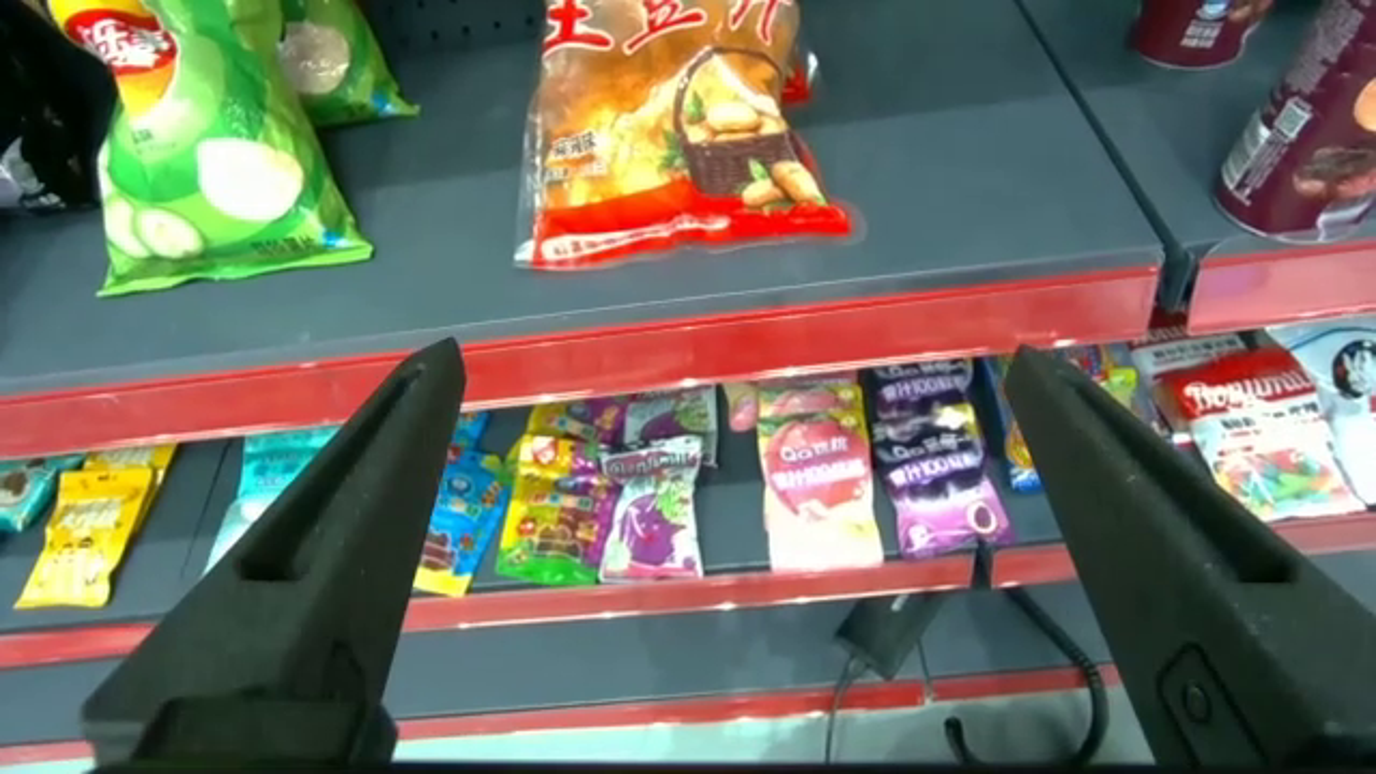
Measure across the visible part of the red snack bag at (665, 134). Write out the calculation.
Actual size: about 14.8 cm
Edges: (527, 134), (794, 134)
Apparent size = 794 - 527 = 267 px
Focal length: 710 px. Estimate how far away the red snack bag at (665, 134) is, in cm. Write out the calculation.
Distance = focal length * actual size / apparent size = 710 * 14.8 / 267 = 39.4 cm
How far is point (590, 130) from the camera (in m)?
0.38
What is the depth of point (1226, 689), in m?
0.07
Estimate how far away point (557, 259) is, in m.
0.40
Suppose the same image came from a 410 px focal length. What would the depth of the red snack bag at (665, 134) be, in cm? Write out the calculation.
Distance = focal length * actual size / apparent size = 410 * 14.8 / 267 = 22.7 cm
